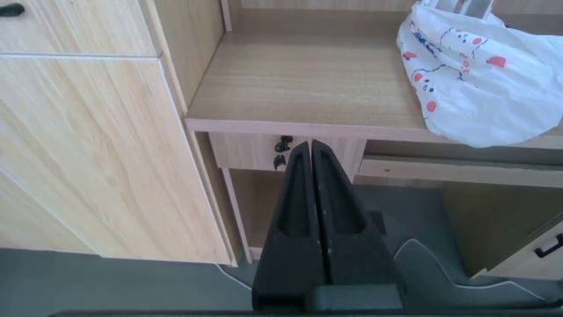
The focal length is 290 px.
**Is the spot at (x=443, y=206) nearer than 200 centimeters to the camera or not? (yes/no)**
Yes

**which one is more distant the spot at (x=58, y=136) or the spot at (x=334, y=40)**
The spot at (x=334, y=40)

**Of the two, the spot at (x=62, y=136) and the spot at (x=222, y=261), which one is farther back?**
The spot at (x=222, y=261)

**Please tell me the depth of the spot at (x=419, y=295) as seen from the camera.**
About 86.7 centimeters

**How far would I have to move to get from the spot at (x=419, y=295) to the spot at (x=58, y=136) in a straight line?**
About 96.4 centimeters

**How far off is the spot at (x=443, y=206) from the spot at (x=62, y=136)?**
About 109.0 centimeters

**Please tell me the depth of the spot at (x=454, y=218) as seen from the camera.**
About 96.1 centimeters

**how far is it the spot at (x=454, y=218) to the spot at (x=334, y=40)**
About 72.2 centimeters

